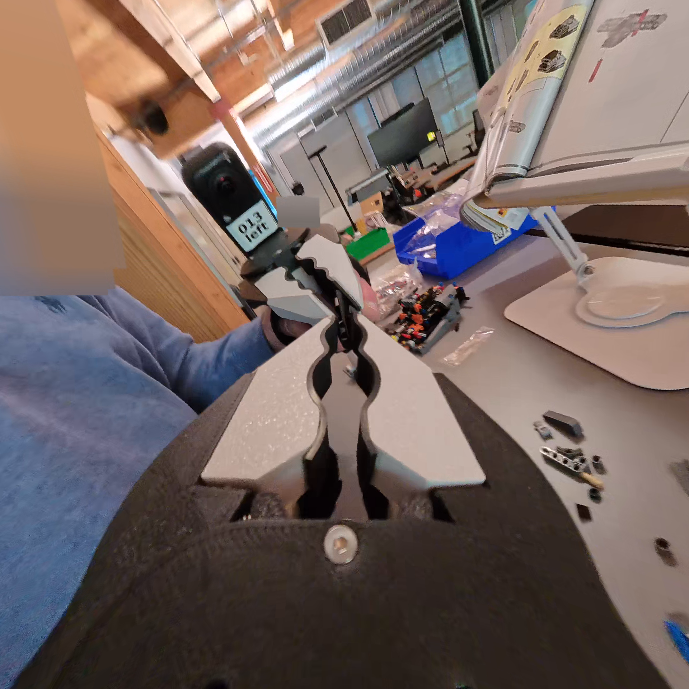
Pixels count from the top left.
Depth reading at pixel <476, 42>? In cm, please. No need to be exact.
84 cm.

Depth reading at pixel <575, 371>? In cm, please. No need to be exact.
30 cm.

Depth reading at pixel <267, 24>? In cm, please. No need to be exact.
324 cm.

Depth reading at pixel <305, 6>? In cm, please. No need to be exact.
377 cm.

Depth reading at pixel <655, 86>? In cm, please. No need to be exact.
20 cm.

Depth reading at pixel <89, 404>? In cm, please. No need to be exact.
24 cm.

